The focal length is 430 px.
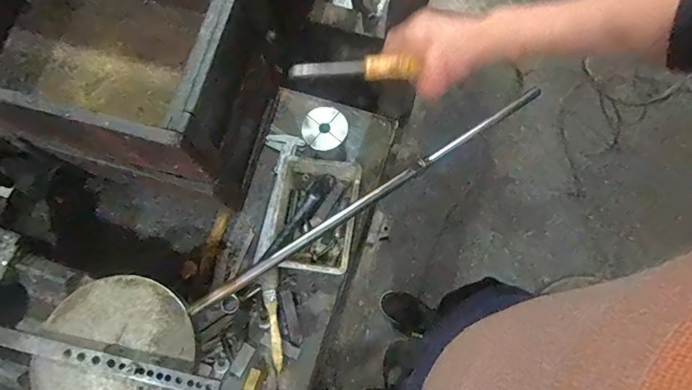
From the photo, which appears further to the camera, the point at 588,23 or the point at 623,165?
the point at 623,165

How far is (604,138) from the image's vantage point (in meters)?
1.487

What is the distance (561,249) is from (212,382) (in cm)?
121.6

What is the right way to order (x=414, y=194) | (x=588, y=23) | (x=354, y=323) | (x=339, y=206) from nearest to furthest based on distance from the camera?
1. (x=588, y=23)
2. (x=339, y=206)
3. (x=354, y=323)
4. (x=414, y=194)

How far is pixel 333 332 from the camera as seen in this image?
1.332m

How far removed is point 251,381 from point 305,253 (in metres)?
0.198

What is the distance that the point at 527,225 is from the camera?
4.700 feet

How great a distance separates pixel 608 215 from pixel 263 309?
1280 millimetres

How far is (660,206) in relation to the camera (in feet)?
4.647

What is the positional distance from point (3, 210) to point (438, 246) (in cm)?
116.4

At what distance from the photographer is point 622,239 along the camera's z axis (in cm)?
139.2

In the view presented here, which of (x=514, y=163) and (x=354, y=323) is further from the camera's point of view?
(x=514, y=163)

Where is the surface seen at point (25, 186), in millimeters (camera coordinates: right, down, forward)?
(-426, -11, 566)

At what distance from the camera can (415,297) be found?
1.368 m

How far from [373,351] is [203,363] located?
0.815 metres

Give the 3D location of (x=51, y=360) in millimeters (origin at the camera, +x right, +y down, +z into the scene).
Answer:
(-335, 188, 485)

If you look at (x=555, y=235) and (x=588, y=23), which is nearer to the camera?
(x=588, y=23)

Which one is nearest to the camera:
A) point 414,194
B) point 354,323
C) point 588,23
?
point 588,23

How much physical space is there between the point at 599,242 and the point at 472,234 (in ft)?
1.350

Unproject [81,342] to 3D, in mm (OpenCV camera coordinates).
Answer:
(-325, 181, 524)

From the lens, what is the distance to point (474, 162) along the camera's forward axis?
1.523m

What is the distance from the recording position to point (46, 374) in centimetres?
47.4

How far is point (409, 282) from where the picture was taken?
1.384 metres
